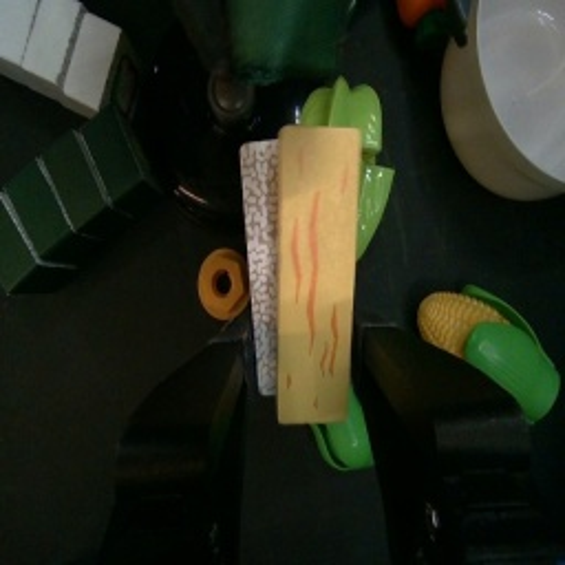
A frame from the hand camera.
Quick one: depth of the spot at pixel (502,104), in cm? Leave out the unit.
21.5
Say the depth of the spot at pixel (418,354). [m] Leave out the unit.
0.096
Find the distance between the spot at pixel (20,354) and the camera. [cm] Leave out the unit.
20.7
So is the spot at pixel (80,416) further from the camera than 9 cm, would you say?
yep
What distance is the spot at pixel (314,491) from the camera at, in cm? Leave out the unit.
21.0
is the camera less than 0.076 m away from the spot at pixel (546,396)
nope
